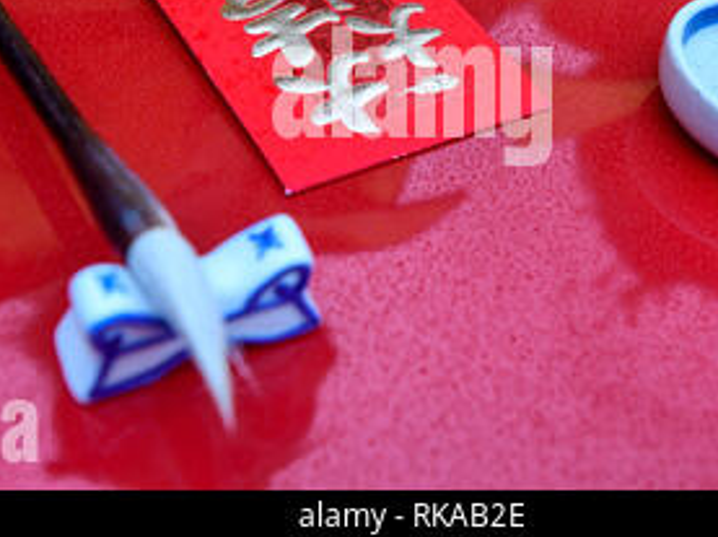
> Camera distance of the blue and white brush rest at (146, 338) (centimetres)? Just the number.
27.5
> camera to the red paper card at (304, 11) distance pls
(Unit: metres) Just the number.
0.392
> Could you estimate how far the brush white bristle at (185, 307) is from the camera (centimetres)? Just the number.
26.1
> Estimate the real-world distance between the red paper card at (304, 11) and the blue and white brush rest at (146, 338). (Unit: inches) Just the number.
5.8
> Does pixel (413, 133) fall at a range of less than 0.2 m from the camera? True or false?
false
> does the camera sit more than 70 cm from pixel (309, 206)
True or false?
false
